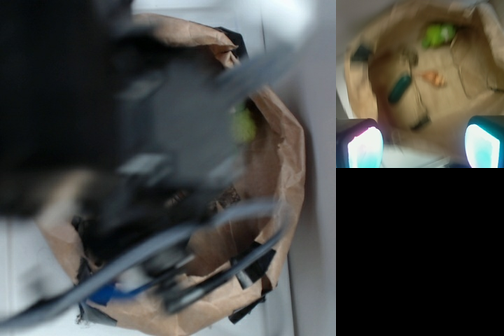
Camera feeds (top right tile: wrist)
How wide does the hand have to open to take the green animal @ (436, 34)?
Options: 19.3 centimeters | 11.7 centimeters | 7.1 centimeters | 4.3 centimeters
4.3 centimeters
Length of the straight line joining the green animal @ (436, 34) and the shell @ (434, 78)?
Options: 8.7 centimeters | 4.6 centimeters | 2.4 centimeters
8.7 centimeters
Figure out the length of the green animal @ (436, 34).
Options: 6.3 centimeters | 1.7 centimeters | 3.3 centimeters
6.3 centimeters
